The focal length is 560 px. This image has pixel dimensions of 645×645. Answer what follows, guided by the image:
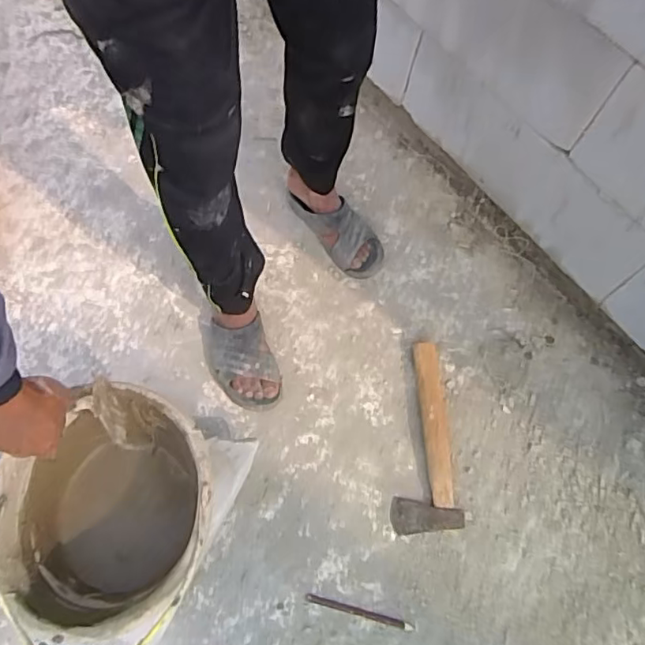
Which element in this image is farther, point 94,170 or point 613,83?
point 94,170

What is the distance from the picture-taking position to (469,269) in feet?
3.961

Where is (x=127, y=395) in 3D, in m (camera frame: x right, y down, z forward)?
(-0.254, 0.094, 0.721)

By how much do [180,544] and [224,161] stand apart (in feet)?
1.765

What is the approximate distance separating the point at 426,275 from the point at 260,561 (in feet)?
2.123

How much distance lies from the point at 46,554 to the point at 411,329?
0.743m

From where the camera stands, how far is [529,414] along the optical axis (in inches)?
42.95

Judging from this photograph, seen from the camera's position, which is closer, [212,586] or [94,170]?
[212,586]

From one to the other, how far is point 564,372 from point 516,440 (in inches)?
7.20

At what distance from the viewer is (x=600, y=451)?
107.4 centimetres

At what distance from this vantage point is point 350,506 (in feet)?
3.248

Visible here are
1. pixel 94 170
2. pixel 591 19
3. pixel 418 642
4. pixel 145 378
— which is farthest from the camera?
pixel 94 170

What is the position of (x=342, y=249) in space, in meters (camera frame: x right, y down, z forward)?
(0.039, -0.148, 1.147)

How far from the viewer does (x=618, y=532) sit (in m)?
1.028

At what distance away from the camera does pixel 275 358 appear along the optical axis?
1088 mm

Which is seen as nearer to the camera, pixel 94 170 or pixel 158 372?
pixel 158 372

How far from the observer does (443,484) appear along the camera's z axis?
99.3 cm

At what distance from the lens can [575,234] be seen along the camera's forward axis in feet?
3.546

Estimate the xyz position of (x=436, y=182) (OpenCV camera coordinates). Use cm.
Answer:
(25.9, -32.0, 129.7)

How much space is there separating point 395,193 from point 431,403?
1.682ft

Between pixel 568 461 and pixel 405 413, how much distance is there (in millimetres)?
312

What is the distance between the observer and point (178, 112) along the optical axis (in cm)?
57.6

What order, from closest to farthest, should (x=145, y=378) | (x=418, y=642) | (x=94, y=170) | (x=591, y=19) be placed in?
(x=591, y=19) < (x=418, y=642) < (x=145, y=378) < (x=94, y=170)
